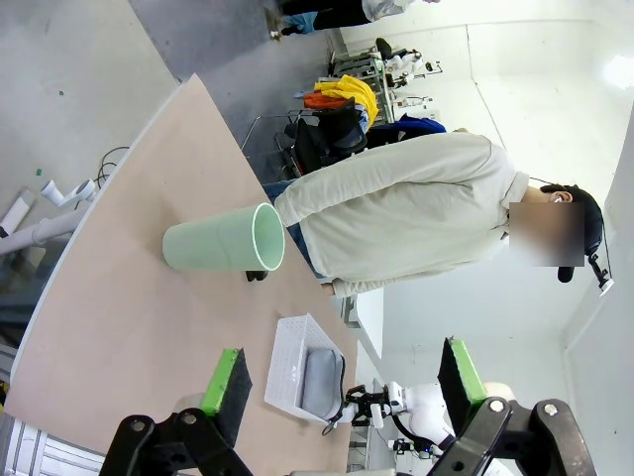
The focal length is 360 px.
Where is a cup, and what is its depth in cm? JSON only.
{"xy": [222, 238], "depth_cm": 43.1}
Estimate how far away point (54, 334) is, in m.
0.30
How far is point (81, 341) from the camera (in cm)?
32.9
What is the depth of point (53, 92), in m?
0.99
